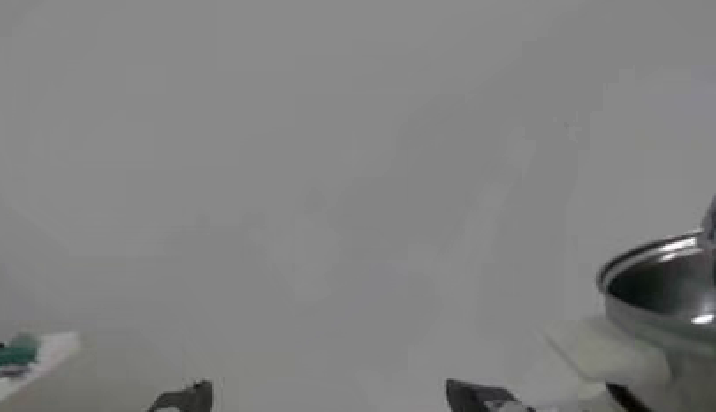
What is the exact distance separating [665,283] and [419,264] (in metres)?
0.276

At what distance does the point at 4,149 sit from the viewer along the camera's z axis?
0.706 m

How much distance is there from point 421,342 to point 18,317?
528 mm

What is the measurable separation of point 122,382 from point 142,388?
0.027 metres

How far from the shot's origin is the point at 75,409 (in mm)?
728

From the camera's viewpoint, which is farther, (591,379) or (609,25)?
(609,25)

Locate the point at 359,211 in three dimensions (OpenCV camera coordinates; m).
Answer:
(0.000, 0.007, 0.694)

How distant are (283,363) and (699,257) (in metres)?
0.455

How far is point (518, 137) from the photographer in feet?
2.233

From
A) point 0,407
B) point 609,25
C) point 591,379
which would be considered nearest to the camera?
point 591,379

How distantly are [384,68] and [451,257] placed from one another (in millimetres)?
230

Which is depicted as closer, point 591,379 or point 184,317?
point 591,379

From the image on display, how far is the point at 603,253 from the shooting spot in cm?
69.0

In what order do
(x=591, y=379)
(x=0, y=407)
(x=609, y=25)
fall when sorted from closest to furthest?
1. (x=591, y=379)
2. (x=609, y=25)
3. (x=0, y=407)

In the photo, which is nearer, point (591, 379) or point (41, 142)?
point (591, 379)

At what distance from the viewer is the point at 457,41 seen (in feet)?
2.214

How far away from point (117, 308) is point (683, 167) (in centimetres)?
68.3

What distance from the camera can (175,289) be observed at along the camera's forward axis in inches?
27.99

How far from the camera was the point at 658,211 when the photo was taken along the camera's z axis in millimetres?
681

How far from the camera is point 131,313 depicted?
2.349 ft

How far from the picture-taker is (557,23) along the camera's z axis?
67.0cm

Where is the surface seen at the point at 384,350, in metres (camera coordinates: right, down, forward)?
(0.031, 0.178, 0.710)

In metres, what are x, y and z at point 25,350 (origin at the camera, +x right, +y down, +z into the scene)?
(-0.322, 0.139, 0.522)
